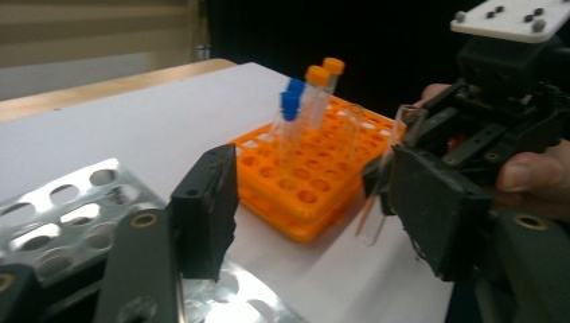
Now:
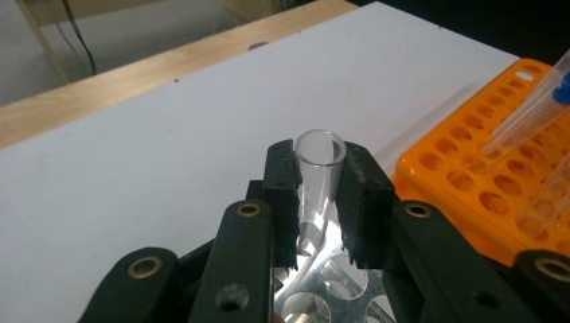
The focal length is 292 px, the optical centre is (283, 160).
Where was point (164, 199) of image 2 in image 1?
[18, 193]
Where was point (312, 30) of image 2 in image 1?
[192, 78]
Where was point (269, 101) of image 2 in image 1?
[139, 125]
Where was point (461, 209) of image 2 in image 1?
[245, 177]
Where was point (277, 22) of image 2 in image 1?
[167, 73]
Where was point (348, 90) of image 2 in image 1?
[209, 119]
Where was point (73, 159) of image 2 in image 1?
out of view
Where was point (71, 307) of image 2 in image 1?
out of view
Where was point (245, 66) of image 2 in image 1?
[124, 101]
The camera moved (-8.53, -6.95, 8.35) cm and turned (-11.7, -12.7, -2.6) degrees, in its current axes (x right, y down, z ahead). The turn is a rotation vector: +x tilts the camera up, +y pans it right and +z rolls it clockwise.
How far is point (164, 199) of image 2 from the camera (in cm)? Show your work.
Same point in image 1: (18, 193)
Lens distortion: small
With the camera's turn undone = (18, 193) rotated by (11.7, 12.7, 2.6) degrees = (118, 124)
Disparity in y = 124 − 199 = -75 px
Pixels from centre = 124 − 160 = -36 px
Depth = (focal length × move down − pixels from centre × move ahead) ÷ disparity = (292 × (-6.95) − (-36) × 8.35) ÷ (-75) = (-2029.4 − (-300.6)) ÷ (-75) = -1728.8 ÷ (-75) = 23.1 cm
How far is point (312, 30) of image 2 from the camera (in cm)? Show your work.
Same point in image 1: (192, 78)
Lens distortion: small
With the camera's turn undone = (192, 78) rotated by (11.7, 12.7, 2.6) degrees = (260, 11)
Disparity in x = 260 − 312 = -52 px
Pixels from centre = 260 − 283 = -23 px
Depth = (focal length × move right − pixels from centre × move ahead) ÷ disparity = (292 × (-8.53) − (-23) × 8.35) ÷ (-52) = (-2490.76 − (-192.05)) ÷ (-52) = -2298.71 ÷ (-52) = 44.2 cm
